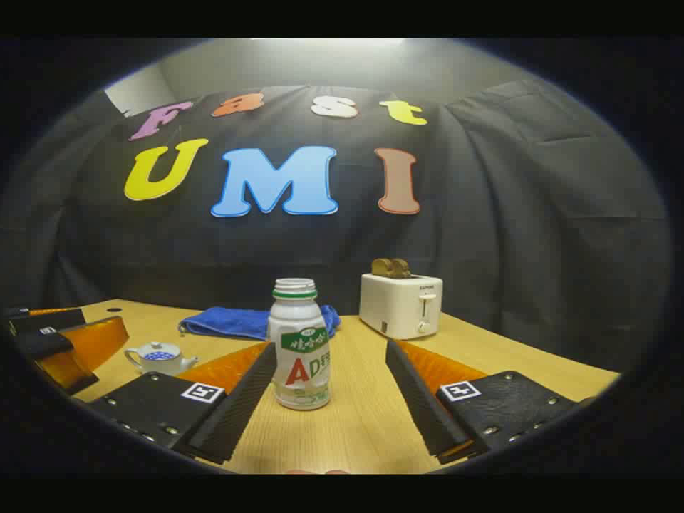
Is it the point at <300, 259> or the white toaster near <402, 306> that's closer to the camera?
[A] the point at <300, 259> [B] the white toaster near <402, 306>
[B]
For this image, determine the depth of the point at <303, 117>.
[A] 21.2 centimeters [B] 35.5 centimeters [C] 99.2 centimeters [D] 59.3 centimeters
[D]
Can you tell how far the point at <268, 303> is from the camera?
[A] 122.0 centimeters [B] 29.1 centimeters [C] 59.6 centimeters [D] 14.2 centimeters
[C]
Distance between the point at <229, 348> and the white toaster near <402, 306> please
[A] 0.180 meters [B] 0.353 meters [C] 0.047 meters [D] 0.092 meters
[B]
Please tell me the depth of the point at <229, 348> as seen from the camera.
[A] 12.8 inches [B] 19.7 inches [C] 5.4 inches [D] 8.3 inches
[A]
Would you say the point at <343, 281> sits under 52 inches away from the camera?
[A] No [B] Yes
[B]
